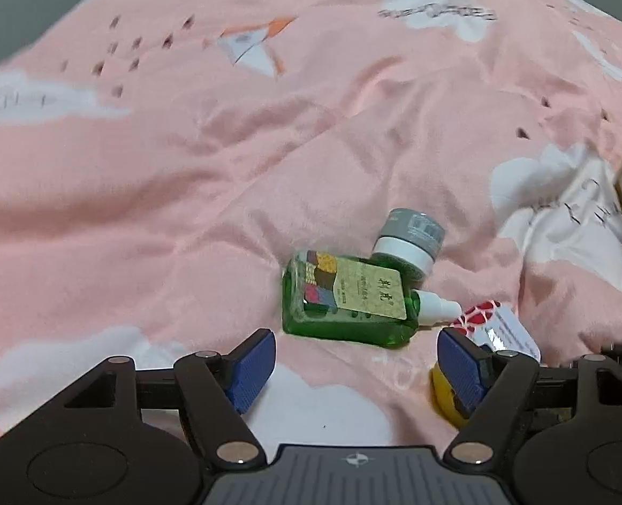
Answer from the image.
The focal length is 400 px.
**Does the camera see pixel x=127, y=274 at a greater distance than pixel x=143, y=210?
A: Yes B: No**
B: No

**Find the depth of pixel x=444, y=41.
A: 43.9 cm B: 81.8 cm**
A: 43.9 cm

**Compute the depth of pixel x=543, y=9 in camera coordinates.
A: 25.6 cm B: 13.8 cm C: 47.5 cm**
C: 47.5 cm

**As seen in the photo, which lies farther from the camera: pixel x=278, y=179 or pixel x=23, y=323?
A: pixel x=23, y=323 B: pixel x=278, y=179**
B: pixel x=278, y=179

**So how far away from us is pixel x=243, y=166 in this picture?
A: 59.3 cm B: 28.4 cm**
B: 28.4 cm

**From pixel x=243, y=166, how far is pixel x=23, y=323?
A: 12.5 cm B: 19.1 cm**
B: 19.1 cm

